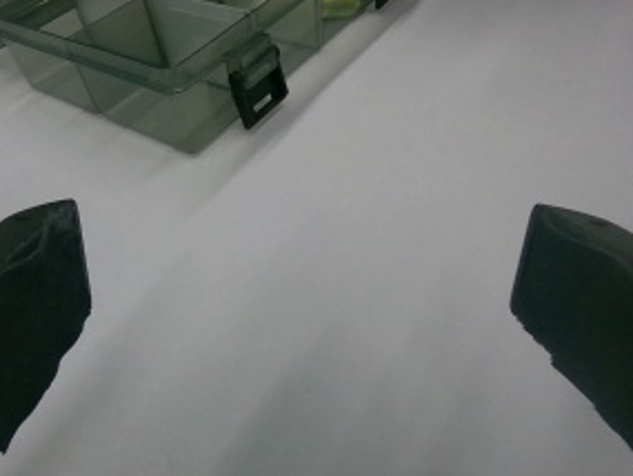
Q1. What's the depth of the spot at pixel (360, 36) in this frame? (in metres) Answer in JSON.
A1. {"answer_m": 0.258}

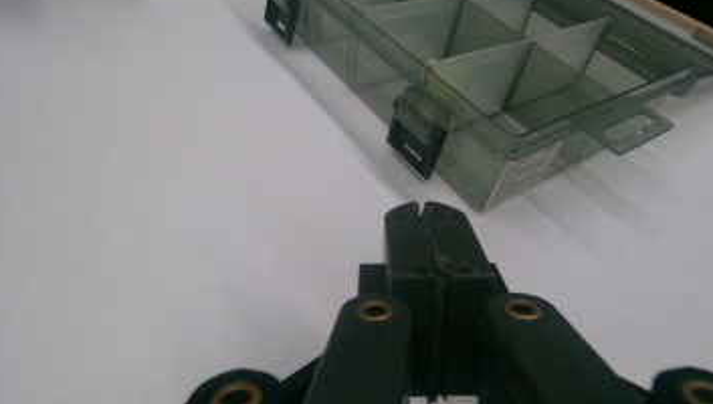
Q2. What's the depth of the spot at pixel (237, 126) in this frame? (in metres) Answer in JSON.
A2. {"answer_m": 0.200}

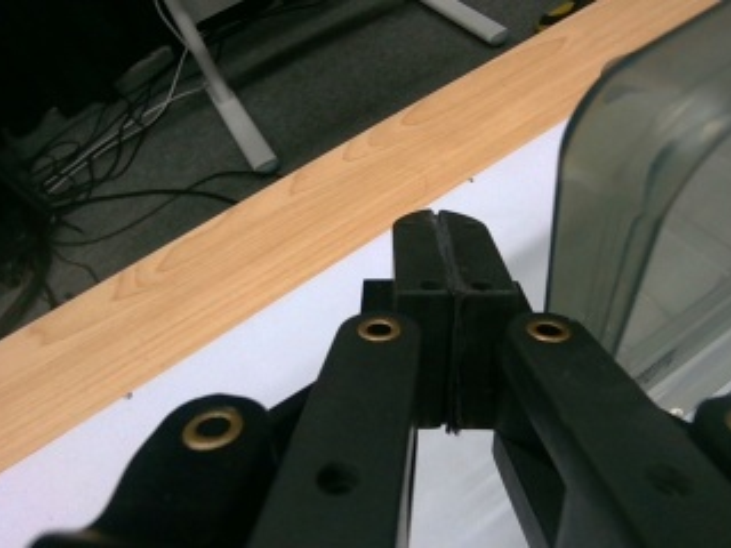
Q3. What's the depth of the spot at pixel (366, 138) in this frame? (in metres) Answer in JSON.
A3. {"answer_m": 0.334}

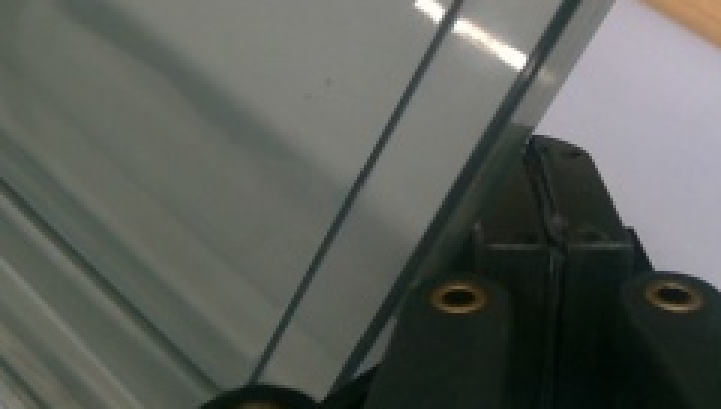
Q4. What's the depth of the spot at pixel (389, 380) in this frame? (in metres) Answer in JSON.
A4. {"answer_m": 0.062}

